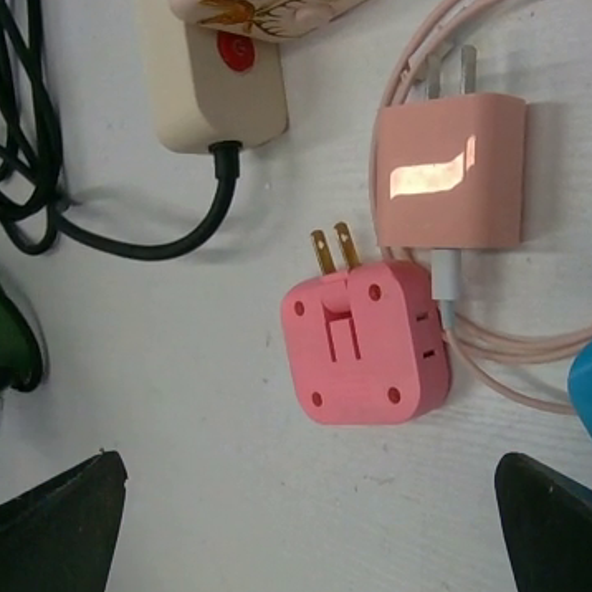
Is a leftward move in the image the correct choice for getting from the pink adapter near (362, 329) to the white adapter near (215, 81)? yes
Swiping on a touchscreen showing this image from the pink adapter near (362, 329) straight over to the white adapter near (215, 81), would the swipe go right or left? left
Looking from the bottom of the picture upward, is the pink adapter near (362, 329) seen later than the white adapter near (215, 81)? no
